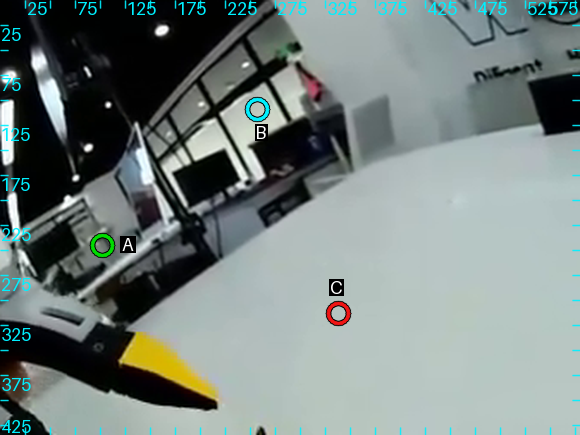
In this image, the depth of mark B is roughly 3.56 metres.
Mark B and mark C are 3.48 metres apart.
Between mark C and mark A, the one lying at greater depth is mark A.
